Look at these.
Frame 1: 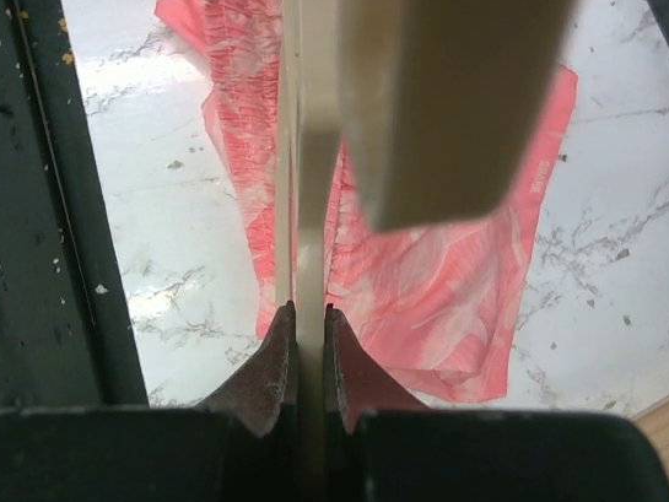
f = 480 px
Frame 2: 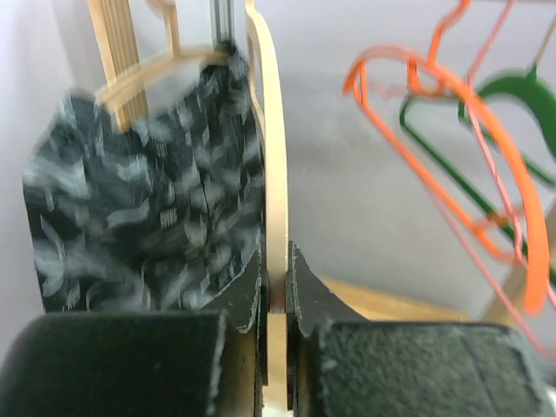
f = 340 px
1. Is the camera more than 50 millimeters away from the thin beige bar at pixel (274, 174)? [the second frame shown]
Yep.
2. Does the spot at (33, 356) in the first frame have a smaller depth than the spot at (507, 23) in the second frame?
Yep.
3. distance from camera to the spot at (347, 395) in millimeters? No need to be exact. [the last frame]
30 millimeters.
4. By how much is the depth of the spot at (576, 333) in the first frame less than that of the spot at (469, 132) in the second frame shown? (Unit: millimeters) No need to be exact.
98 millimeters.
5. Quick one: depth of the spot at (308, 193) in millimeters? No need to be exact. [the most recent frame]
691 millimeters.
